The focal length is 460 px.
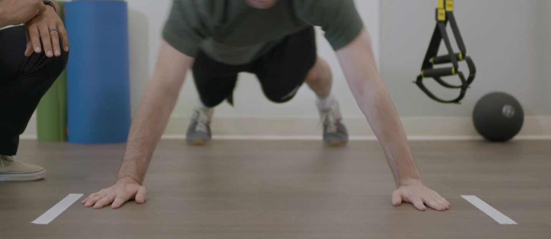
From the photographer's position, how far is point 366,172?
1.79m

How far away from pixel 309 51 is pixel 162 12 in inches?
57.0

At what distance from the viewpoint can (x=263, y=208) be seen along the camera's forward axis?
1240mm

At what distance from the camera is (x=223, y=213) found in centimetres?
118

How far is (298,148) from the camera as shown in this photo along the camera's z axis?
251 cm

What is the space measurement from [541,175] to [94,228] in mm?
1589

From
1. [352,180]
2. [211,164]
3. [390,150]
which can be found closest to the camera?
[390,150]

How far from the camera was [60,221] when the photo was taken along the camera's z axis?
1.10 m

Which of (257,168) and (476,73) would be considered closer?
(257,168)

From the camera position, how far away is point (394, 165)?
1.27 meters

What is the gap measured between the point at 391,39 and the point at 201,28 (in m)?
1.93

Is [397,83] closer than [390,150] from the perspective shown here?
No

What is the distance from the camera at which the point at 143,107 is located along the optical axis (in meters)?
1.23

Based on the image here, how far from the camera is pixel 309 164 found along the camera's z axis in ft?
6.53

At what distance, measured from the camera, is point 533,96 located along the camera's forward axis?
2934 mm

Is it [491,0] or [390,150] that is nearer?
[390,150]

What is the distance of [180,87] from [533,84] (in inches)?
99.2

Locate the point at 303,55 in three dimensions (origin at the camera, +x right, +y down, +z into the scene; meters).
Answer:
(0.11, -0.26, 1.85)

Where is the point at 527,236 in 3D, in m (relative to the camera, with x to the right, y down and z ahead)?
(0.55, 0.26, 1.01)

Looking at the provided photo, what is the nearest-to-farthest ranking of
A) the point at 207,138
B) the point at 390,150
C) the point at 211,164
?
the point at 390,150
the point at 211,164
the point at 207,138

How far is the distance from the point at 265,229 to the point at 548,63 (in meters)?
2.61

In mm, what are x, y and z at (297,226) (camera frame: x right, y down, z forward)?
(51, 251, 1077)

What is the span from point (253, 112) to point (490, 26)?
5.20 ft
